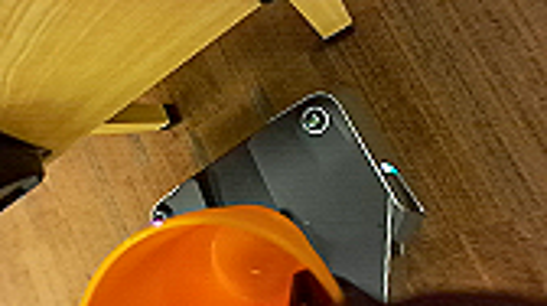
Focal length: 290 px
- How far does the spot at 275,96 sit from the orange bowl @ 213,262?
- 788mm
- Estimate depth: the orange bowl @ 213,262.
- 167mm
- Find the difference in distance from the camera, the spot at 340,40 versus the spot at 522,66.
- 157mm
- What's nearer the camera in this picture, the spot at 60,144 or the spot at 265,288?
- The spot at 265,288
